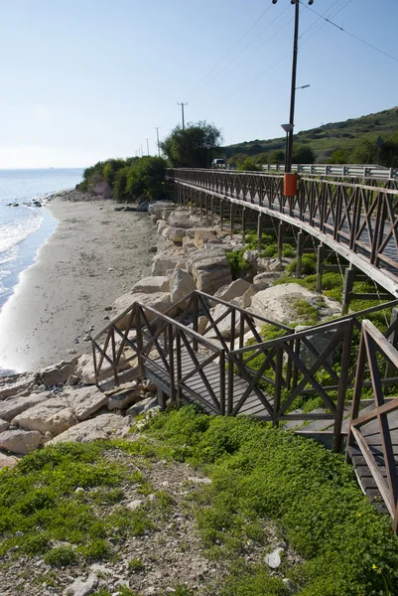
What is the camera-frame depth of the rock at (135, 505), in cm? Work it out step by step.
Opposite edges: (126, 507), (143, 502)
Real size across the view ≈ 17.7 cm
Apparent size = √((143 - 126)² + (507 - 502)²) = 18 px
Focal length ≈ 440 px
Depth = focal length × real size / apparent size = 440 × 17.7 / 18 = 432.7 cm
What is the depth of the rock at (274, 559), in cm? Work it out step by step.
Opposite edges: (275, 549), (275, 569)
Real size across the view ≈ 16.9 cm
Apparent size = 569 - 549 = 20 px
Depth = focal length × real size / apparent size = 440 × 16.9 / 20 = 371.8 cm
